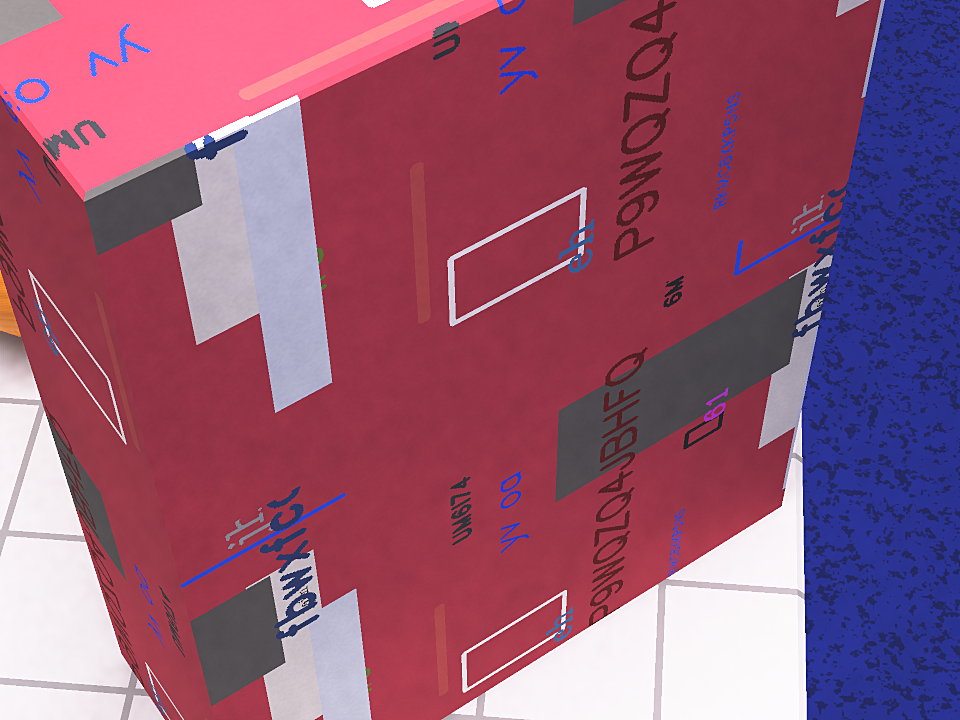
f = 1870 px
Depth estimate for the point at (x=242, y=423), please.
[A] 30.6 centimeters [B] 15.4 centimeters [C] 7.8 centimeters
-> [A] 30.6 centimeters
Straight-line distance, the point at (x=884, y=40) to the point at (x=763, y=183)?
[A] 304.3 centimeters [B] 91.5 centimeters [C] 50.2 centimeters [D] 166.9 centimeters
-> [D] 166.9 centimeters
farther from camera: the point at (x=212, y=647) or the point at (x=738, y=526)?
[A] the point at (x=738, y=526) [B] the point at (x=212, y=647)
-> [A] the point at (x=738, y=526)
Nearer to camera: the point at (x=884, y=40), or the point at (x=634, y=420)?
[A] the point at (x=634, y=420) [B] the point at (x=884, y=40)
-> [A] the point at (x=634, y=420)
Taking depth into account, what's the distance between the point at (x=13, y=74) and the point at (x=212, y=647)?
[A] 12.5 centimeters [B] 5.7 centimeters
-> [A] 12.5 centimeters
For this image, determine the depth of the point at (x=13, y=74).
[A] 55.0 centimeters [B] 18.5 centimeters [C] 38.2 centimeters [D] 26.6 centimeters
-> [D] 26.6 centimeters
